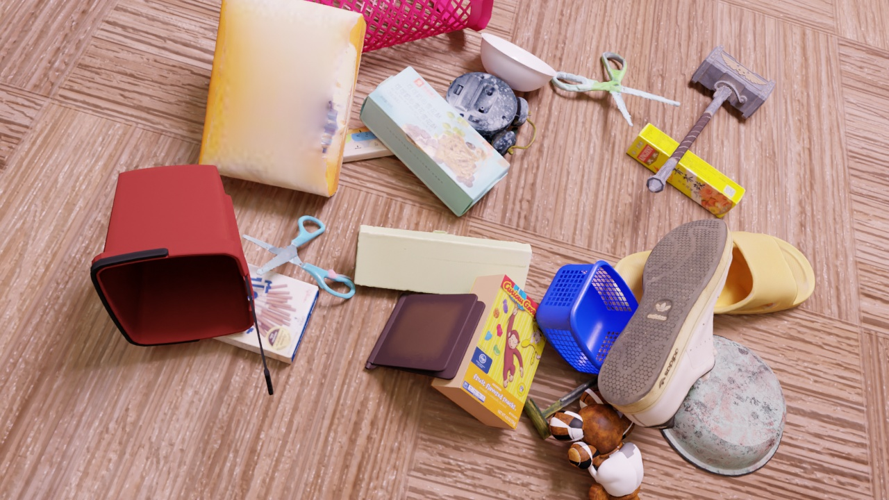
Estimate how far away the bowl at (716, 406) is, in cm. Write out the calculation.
Edges: (759, 356), (696, 465)
Physical size across the view: about 13.7 cm
Apparent size = sqrt((759 - 696)^2 + (465 - 356)^2) = 126 px
Focal length: about 640 px
Depth = focal length * physical size / apparent size = 640 * 13.7 / 126 = 69.6 cm
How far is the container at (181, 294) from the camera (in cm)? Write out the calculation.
Edges: (120, 174), (272, 394)
Physical size across the view: about 23.5 cm
Apparent size = sqrt((272 - 120)^2 + (394 - 174)^2) = 267 px
Depth = focal length * physical size / apparent size = 640 * 23.5 / 267 = 56.3 cm
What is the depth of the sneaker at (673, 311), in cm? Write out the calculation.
Edges: (718, 219), (634, 422)
Physical size across the view: about 22.6 cm
Apparent size = sqrt((718 - 634)^2 + (422 - 219)^2) = 220 px
Depth = focal length * physical size / apparent size = 640 * 22.6 / 220 = 65.7 cm
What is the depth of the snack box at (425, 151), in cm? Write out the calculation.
Edges: (377, 85), (486, 193)
Physical size across the view: about 18.0 cm
Apparent size = sqrt((486 - 377)^2 + (193 - 85)^2) = 153 px
Depth = focal length * physical size / apparent size = 640 * 18.0 / 153 = 75.3 cm
